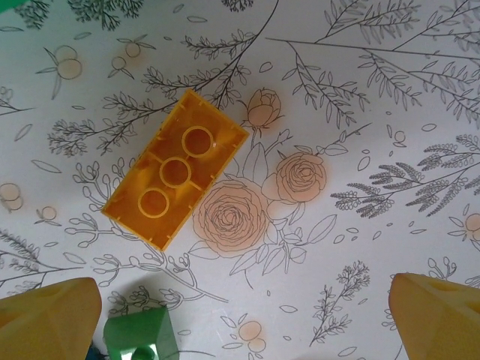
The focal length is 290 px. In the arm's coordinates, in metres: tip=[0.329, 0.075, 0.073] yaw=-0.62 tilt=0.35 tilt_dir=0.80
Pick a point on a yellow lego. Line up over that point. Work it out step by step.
Yellow lego: pixel (197, 140)
Where the gripper would land: (238, 237)
Offset right in the picture ≈ -0.018 m
Offset up in the picture ≈ 0.049 m
Picture right, in the arm's axes = (cos(yaw), sin(yaw)) = (cos(-0.62), sin(-0.62)) = (0.814, -0.581)
Picture up, in the arm's axes = (-sin(yaw), cos(yaw)) = (0.581, 0.814)
Move = offset right * picture right + offset up * picture up = -0.018 * (0.814, -0.581) + 0.049 * (0.581, 0.814) = (0.014, 0.050) m
Goal = tip + move = (0.329, 0.075) + (0.014, 0.050) = (0.343, 0.125) m
Length of the move = sqrt(0.014^2 + 0.050^2) = 0.052 m
Lined up before the move (within 0.02 m)? 0.052 >= 0.02, so no
